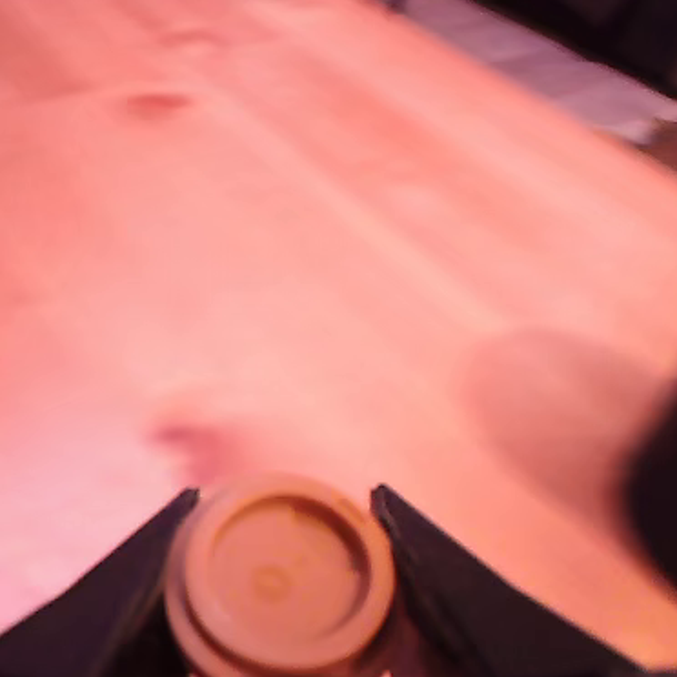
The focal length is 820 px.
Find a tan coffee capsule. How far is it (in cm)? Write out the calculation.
Location: (277, 592)
Edges: (181, 647), (392, 561)
Apparent size = sqrt((392 - 181)^2 + (647 - 561)^2) = 228 px
Physical size: about 2.7 cm
Depth = focal length * physical size / apparent size = 820 * 2.7 / 228 = 9.7 cm
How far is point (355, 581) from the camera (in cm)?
10.0
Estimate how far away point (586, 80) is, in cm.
221.3
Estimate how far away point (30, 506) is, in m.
0.238
